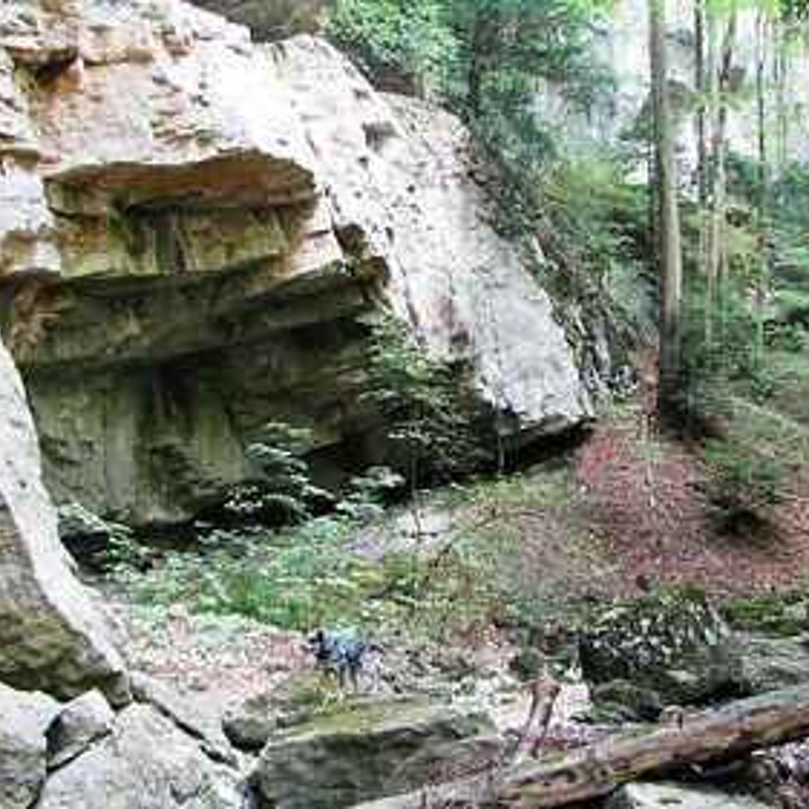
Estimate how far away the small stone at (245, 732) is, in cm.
646.9
